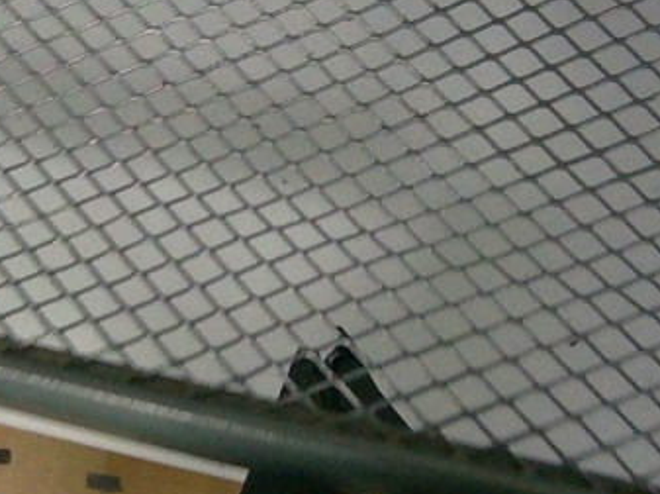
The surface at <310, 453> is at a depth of 8.0 cm.
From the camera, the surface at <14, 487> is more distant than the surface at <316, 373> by 70.6 cm.
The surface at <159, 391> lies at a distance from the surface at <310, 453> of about 1.6 cm.
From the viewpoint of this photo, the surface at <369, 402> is 8.7 cm away.
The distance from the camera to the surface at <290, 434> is 8.1 cm.
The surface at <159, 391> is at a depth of 8.0 cm.
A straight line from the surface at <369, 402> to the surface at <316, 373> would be 0.8 cm long.
